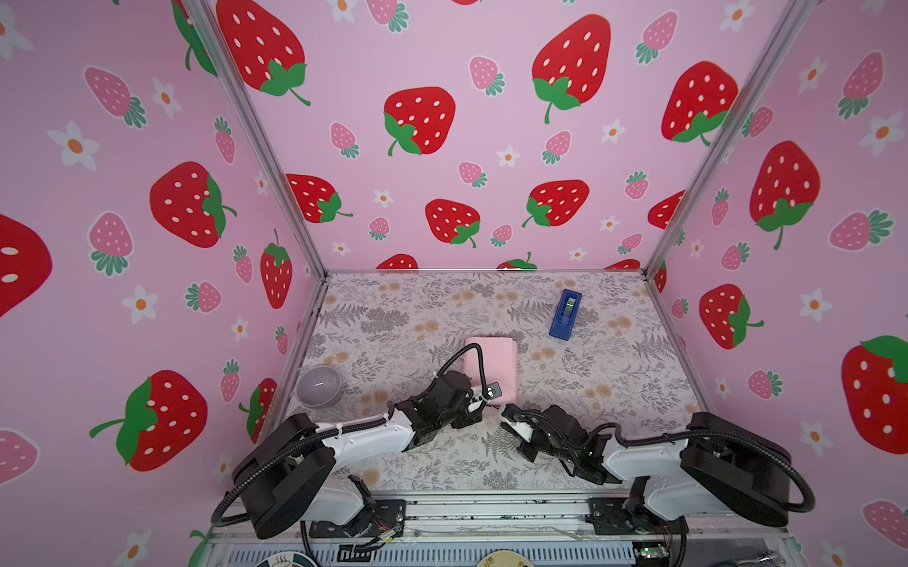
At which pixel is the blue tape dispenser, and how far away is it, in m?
(565, 315), 1.048 m
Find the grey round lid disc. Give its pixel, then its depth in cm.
(316, 387), 93.4 cm
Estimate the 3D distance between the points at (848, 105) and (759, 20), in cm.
28.2
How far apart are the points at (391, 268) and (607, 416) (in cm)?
85.2
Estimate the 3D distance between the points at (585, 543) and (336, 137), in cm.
113.3
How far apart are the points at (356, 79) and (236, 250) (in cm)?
49.6
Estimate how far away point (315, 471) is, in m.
0.42
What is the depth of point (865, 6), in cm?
59.3
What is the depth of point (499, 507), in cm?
78.0
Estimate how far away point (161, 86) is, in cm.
62.7
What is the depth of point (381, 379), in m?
0.97
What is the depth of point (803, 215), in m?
0.70
